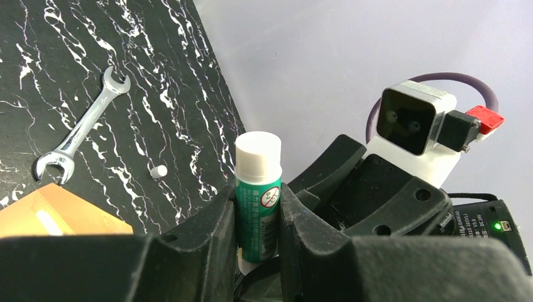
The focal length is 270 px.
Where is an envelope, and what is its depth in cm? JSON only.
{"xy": [57, 217], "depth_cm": 34.3}
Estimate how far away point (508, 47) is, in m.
0.498
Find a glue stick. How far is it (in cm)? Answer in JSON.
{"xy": [258, 202], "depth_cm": 11.1}
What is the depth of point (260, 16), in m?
0.693
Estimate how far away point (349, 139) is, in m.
0.198
